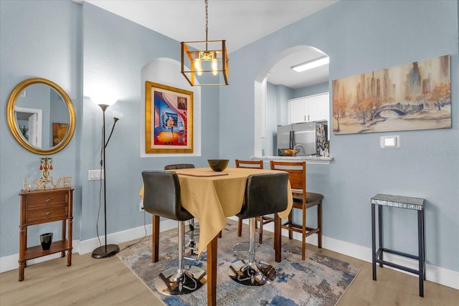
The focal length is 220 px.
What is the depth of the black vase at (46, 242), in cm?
215.6
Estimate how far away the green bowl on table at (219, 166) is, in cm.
207.5
